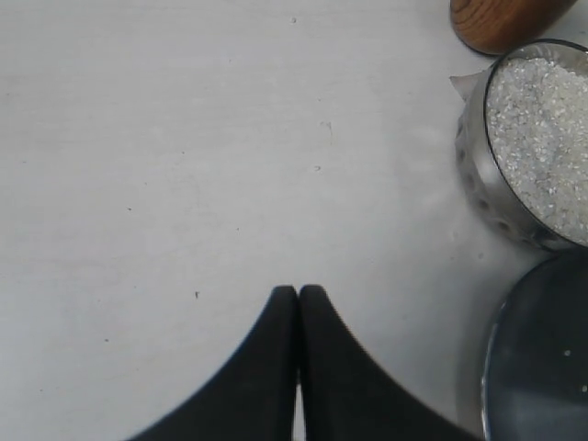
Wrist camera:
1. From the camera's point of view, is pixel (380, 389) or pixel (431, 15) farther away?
Pixel (431, 15).
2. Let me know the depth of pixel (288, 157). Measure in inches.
11.7 in.
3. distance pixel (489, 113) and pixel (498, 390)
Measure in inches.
6.6 in.
